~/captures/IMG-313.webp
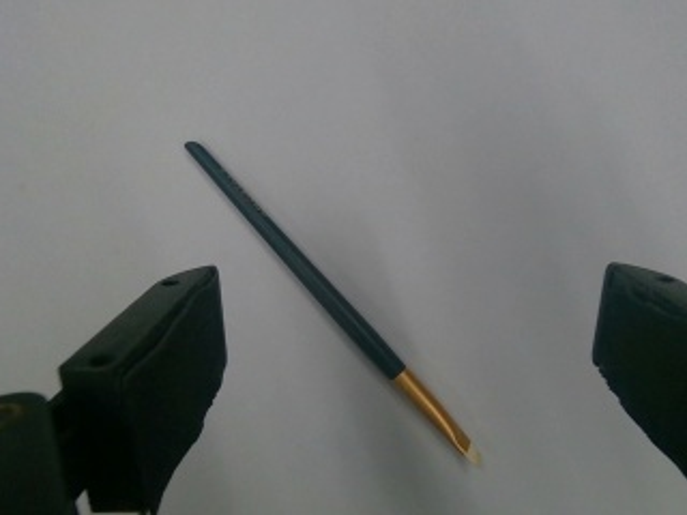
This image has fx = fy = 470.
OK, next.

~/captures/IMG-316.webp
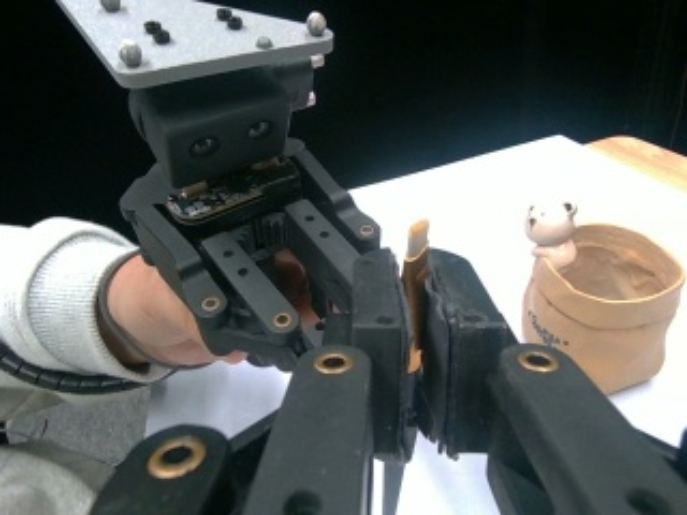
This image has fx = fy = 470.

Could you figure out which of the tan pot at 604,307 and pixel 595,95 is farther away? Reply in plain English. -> Pixel 595,95 is more distant.
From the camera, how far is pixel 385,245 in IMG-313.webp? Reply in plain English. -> 17.0 cm, roughly.
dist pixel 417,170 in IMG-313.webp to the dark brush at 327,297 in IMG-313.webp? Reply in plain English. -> About 5.7 cm, straight-line.
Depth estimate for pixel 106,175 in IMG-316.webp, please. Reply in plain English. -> Roughly 89.2 cm.
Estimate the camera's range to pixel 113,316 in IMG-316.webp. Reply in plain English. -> I'd estimate 23.2 cm.
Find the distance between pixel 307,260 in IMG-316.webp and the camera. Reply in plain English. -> 17.5 cm or so.
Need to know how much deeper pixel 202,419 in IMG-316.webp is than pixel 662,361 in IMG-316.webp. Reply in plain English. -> Around 4.9 cm, I think.
